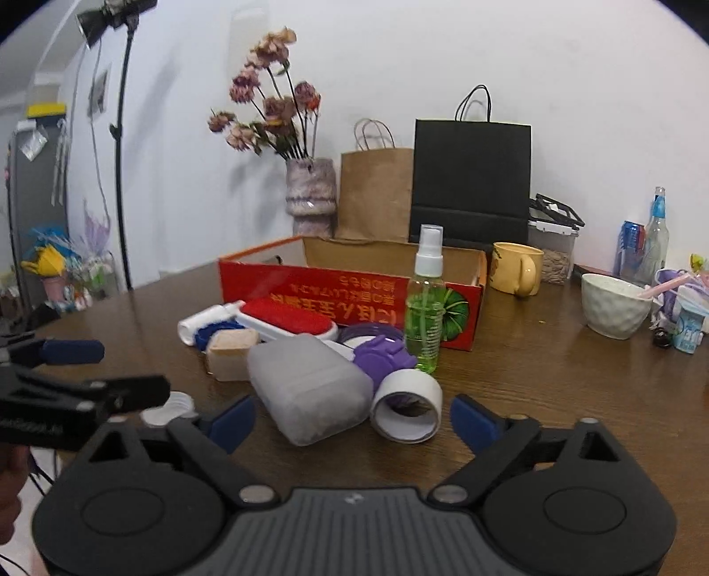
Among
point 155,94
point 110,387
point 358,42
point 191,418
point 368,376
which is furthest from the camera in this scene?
point 155,94

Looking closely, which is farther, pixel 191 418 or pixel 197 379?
pixel 197 379

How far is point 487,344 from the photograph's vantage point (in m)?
0.349

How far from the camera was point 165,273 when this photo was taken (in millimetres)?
1333

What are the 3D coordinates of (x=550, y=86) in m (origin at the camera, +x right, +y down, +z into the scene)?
(0.451, -0.542, 0.524)

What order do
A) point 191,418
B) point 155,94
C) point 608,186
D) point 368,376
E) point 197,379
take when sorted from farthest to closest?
point 155,94 → point 608,186 → point 197,379 → point 368,376 → point 191,418

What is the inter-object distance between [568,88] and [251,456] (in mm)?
897

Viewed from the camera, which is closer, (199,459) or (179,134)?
(199,459)

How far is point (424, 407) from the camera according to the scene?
9.25 inches

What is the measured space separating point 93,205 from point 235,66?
1.477 metres

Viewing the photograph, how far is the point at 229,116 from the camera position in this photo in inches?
29.52

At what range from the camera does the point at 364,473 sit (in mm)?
184

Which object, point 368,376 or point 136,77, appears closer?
point 368,376

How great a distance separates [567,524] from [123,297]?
2.193 ft

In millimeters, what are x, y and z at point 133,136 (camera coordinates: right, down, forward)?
(-1109, -910, 1170)

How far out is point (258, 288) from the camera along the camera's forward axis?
400mm

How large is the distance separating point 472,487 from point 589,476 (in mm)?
27

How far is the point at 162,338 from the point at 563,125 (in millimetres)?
876

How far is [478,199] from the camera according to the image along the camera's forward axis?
24.05 inches

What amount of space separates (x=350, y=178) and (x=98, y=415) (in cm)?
79.3

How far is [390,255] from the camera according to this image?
1.840 ft

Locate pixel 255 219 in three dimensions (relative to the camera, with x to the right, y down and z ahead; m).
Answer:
(-0.328, -0.327, 1.011)

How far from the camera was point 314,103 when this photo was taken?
1.881 feet
